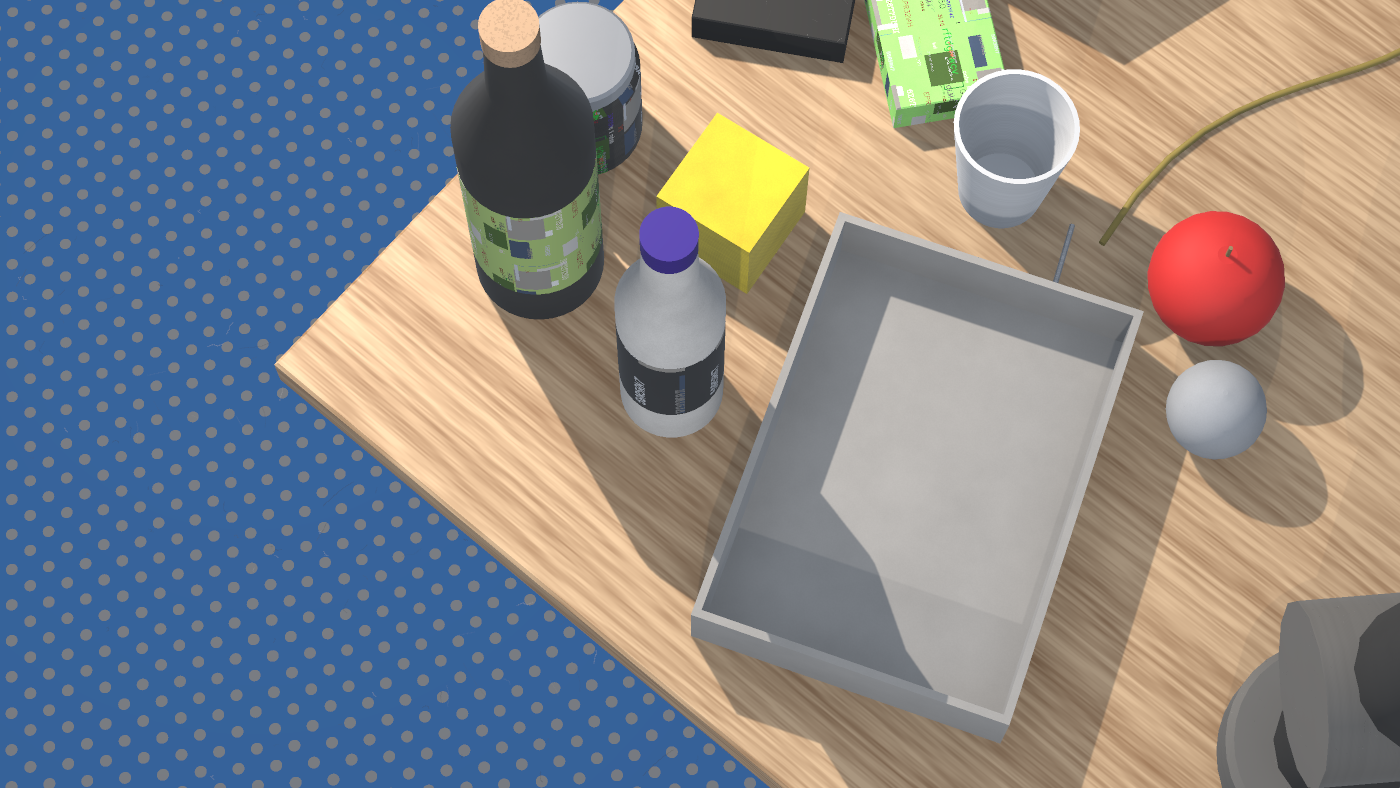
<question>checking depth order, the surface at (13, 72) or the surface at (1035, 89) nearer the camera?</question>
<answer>surface at (1035, 89)</answer>
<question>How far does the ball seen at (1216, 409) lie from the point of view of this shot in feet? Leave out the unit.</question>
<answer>5.0</answer>
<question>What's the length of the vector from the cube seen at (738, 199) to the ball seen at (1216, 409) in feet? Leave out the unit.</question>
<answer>1.0</answer>
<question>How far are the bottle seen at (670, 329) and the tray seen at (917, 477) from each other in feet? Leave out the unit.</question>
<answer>0.7</answer>
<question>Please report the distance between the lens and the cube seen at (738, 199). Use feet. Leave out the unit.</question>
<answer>5.1</answer>
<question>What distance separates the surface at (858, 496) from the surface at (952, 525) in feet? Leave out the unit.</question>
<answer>0.2</answer>
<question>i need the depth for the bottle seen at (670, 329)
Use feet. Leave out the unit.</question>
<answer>4.7</answer>
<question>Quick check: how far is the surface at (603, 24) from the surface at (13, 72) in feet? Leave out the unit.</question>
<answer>3.9</answer>
